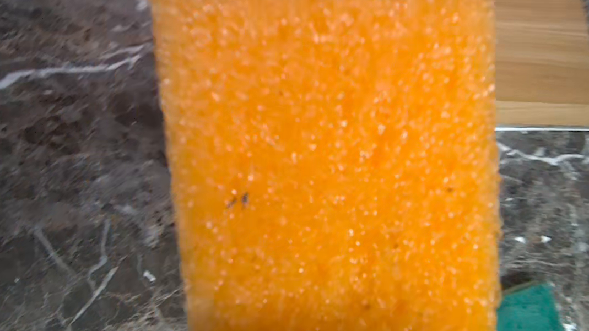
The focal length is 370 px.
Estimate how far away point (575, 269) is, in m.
0.362
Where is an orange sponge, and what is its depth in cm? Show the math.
Pixel: (327, 82)
Endpoints: (182, 266), (496, 253)
Apparent size = sqrt((496 - 182)**2 + (266 - 253)**2) = 314 px
Physical size ~ 6.0 cm
Distance from the camera = focal length * physical size / apparent size = 370 * 6.0 / 314 = 7.1 cm
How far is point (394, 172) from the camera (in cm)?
7.0
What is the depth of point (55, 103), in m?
0.283
